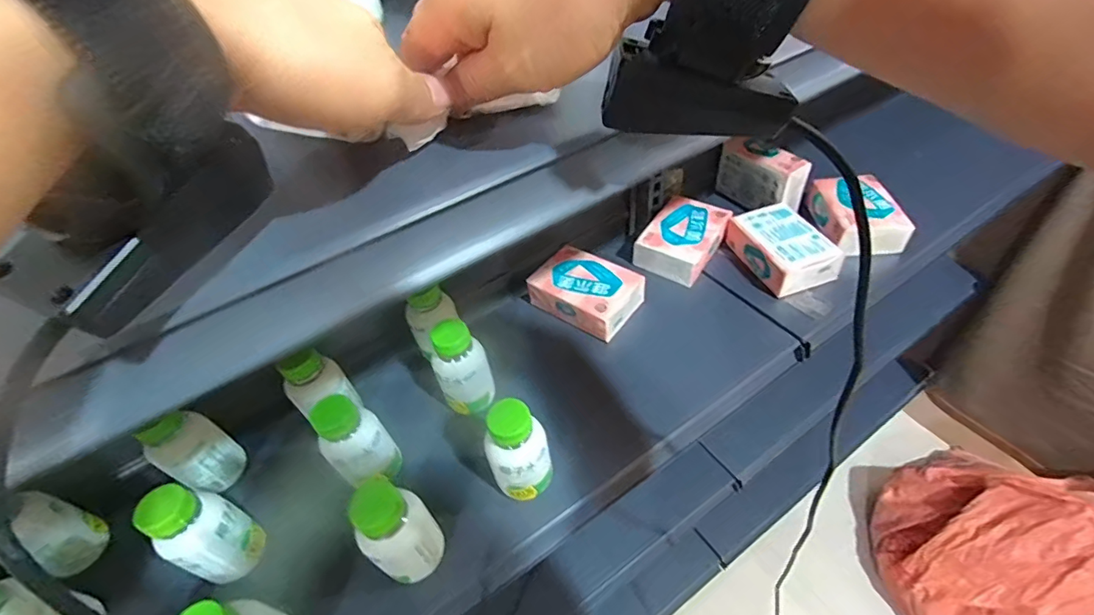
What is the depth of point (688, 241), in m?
0.687
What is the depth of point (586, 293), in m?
0.637
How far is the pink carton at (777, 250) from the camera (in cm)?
68.2
